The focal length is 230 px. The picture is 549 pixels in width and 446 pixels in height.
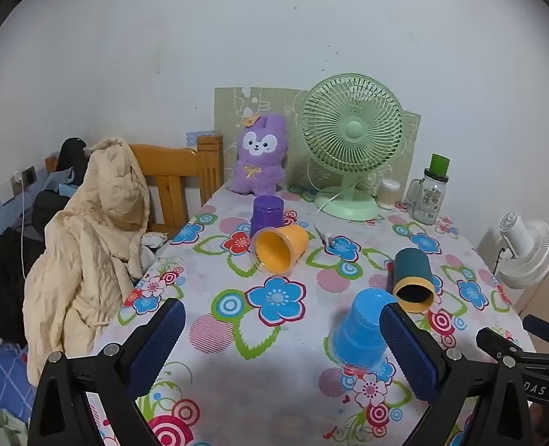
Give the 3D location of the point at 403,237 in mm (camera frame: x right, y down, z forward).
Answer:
(292, 30, 472)

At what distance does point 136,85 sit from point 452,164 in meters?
1.06

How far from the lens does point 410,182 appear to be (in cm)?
62.8

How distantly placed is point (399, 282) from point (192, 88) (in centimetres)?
70.4

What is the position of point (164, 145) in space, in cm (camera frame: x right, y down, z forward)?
(-36.0, -25.7, 67.5)

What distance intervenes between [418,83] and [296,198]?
1.638ft

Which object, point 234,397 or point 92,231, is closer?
point 234,397

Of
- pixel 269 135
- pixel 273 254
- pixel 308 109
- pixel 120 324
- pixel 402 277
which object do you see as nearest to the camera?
pixel 120 324

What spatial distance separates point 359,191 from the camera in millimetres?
628

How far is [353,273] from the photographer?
1.196ft

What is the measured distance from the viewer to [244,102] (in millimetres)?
592

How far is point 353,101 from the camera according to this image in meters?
0.38

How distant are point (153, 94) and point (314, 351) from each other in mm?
796

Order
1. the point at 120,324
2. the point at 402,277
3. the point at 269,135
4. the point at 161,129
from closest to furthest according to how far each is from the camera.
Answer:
1. the point at 120,324
2. the point at 402,277
3. the point at 269,135
4. the point at 161,129

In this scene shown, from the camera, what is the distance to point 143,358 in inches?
2.55

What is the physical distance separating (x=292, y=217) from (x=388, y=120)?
294 mm

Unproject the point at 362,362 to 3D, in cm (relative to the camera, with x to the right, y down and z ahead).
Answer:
(9.7, 15.4, 21.2)

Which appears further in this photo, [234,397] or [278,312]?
[278,312]

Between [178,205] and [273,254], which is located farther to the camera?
[178,205]

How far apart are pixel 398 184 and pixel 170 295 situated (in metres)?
0.60

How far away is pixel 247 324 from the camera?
0.27 metres

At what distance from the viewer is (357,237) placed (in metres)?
0.46

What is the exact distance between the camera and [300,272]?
0.36 m
